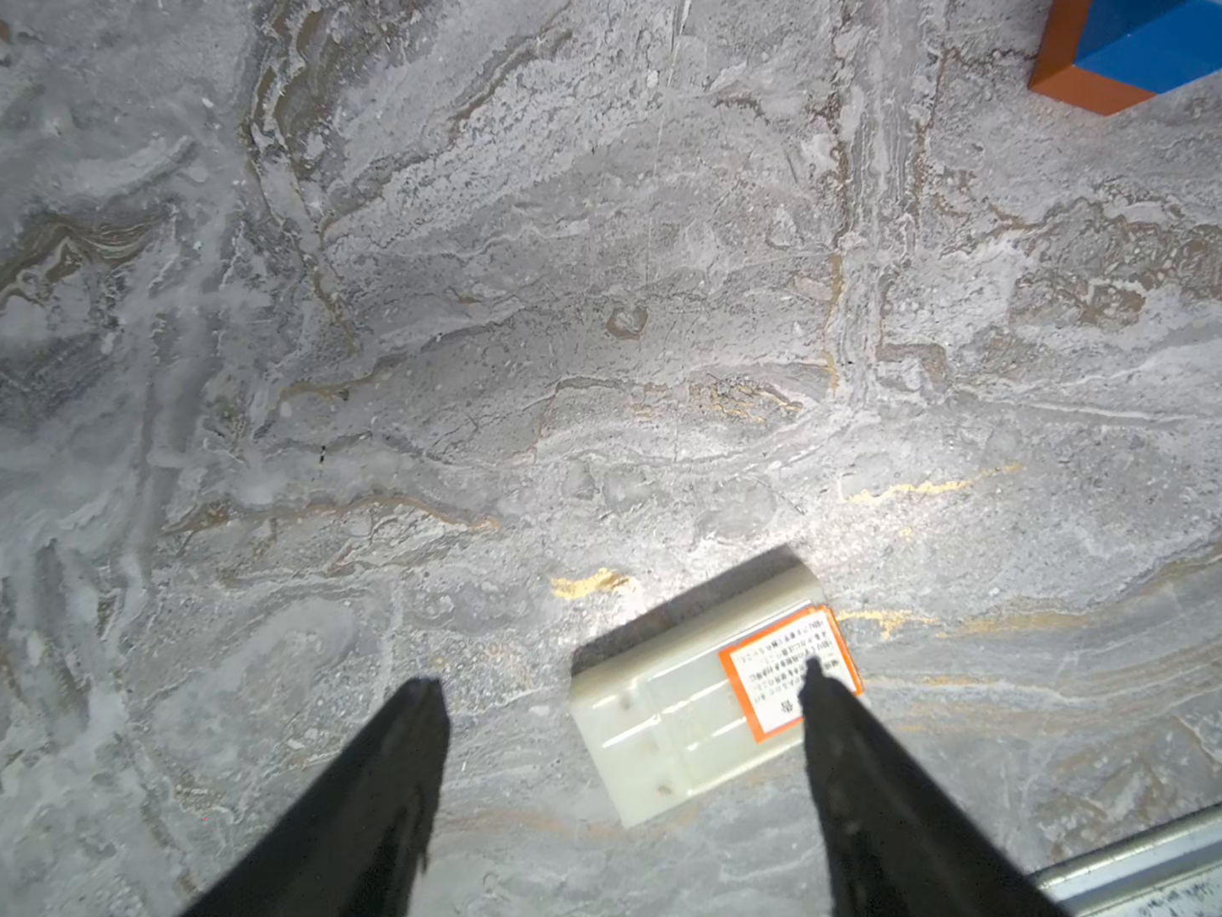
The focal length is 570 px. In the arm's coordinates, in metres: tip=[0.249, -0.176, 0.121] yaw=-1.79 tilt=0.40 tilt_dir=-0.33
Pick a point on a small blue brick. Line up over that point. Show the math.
Small blue brick: pixel (1158, 37)
Going straight down, the gripper lands at: (612, 518)
Gap right in the picture ~ 0.154 m
Gap up in the picture ~ 0.138 m
Picture right, in the arm's axes = (cos(yaw), sin(yaw)) = (cos(-1.79), sin(-1.79)) = (-0.217, -0.976)
Picture up, in the arm's axes = (-sin(yaw), cos(yaw)) = (0.976, -0.217)
Move = gap right * picture right + gap up * picture up = 0.154 * (-0.217, -0.976) + 0.138 * (0.976, -0.217) = (0.101, -0.180) m
Goal = tip + move = (0.249, -0.176) + (0.101, -0.180) = (0.350, -0.356) m
Length of the move = sqrt(0.101**2 + (-0.180)**2) = 0.206 m
Lined up before the move (within 0.02 m)? 0.206 >= 0.02, so no
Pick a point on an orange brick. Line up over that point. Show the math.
Orange brick: pixel (1068, 84)
Going straight down, the gripper lands at: (612, 518)
Gap right in the picture ~ 0.154 m
Gap up in the picture ~ 0.139 m
Picture right, in the arm's axes = (cos(yaw), sin(yaw)) = (cos(-1.79), sin(-1.79)) = (-0.217, -0.976)
Picture up, in the arm's axes = (-sin(yaw), cos(yaw)) = (0.976, -0.217)
Move = gap right * picture right + gap up * picture up = 0.154 * (-0.217, -0.976) + 0.139 * (0.976, -0.217) = (0.102, -0.180) m
Goal = tip + move = (0.249, -0.176) + (0.102, -0.180) = (0.351, -0.356) m
Length of the move = sqrt(0.102**2 + (-0.180)**2) = 0.207 m
Lined up before the move (within 0.02 m)? 0.207 >= 0.02, so no
